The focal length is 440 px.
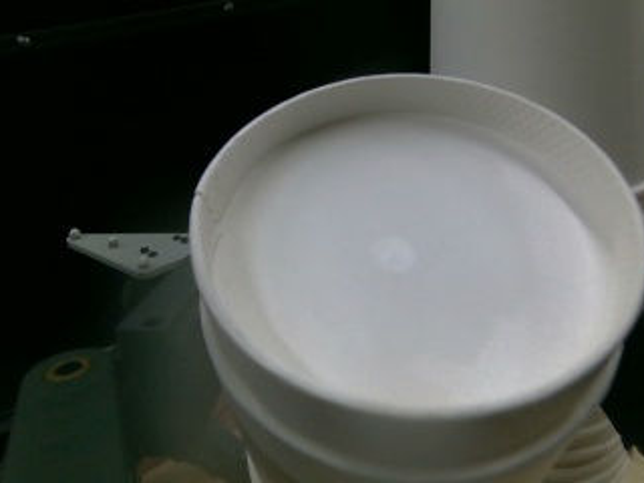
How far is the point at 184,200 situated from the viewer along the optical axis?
1.210 m

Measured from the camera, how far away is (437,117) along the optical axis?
3.89 inches

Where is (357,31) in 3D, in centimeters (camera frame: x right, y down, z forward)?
(9.6, -57.1, 117.8)

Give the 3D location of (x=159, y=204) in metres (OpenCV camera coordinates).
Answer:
(-0.429, -0.099, 1.199)

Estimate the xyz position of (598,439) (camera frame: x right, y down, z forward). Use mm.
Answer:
(120, 86, 180)

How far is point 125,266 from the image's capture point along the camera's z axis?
0.791ft

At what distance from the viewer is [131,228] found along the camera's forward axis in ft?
3.926

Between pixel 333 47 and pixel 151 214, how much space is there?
25.99 inches

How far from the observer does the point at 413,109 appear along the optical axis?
100 millimetres

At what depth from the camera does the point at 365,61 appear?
3.976 ft

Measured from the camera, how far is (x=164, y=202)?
1.198 m

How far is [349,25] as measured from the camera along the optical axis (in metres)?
1.168

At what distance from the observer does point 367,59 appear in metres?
1.211
